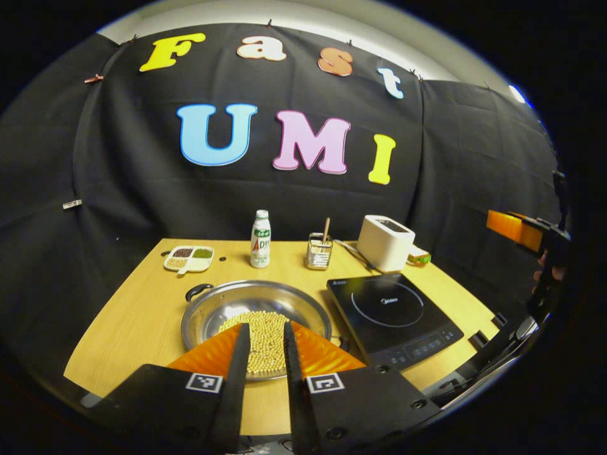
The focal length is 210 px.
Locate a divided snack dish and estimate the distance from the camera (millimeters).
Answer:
(188, 258), 590 millimeters

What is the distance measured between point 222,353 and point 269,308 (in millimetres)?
362

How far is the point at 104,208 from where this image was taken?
0.563 m

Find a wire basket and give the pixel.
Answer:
(318, 251)

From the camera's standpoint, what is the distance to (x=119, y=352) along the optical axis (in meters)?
0.196

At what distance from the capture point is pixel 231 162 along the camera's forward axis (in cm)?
75.6

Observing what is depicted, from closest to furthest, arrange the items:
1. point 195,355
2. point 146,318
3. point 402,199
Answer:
1. point 195,355
2. point 146,318
3. point 402,199

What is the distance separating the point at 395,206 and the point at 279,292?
0.973 metres

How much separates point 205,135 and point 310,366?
877 millimetres

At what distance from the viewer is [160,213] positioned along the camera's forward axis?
700 millimetres

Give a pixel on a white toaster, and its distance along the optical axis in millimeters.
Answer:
[384,242], 663 millimeters

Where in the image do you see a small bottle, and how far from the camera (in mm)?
[260, 231], 603 mm

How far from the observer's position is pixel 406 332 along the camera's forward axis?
13.28 inches

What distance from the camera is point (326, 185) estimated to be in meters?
0.926

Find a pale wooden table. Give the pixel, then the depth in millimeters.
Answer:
[132, 315], 311 millimeters

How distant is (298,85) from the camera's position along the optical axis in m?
0.727

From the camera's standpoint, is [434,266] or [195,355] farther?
[434,266]

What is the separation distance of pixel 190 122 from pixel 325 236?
29.57 inches

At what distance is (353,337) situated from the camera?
15.01 inches

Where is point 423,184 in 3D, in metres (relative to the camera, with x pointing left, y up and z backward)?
(-0.793, 0.307, -1.119)

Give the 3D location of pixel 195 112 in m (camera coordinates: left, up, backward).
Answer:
(0.418, 0.552, -0.623)

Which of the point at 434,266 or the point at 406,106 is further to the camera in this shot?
the point at 406,106

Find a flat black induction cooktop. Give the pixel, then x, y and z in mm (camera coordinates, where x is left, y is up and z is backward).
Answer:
(391, 313), at (-216, -220, -404)
